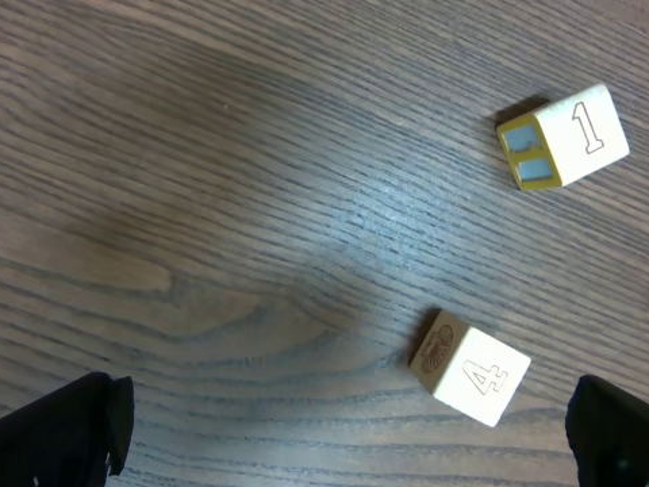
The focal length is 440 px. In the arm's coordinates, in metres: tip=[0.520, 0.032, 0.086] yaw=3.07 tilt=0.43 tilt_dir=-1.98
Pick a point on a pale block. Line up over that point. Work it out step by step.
Pale block: at (468, 367)
Spot straight below the gripper: (297, 316)
Gap right in the picture ≈ 0.060 m
Gap up in the picture ≈ -0.015 m
Picture right, in the arm's axes = (cos(yaw), sin(yaw)) = (cos(3.07), sin(3.07)) = (-0.997, 0.072)
Picture up, in the arm's axes = (-sin(yaw), cos(yaw)) = (-0.072, -0.997)
Move = gap right × picture right + gap up × picture up = 0.060 × (-0.997, 0.072) + (-0.015) × (-0.072, -0.997) = (-0.059, 0.019) m
New position = tip + move = (0.520, 0.032) + (-0.059, 0.019) = (0.461, 0.051) m
Distance to move = √((-0.059)² + 0.019²) = 0.062 m
Lined up before the move (within 0.02 m)? 0.062 ≥ 0.02, so no
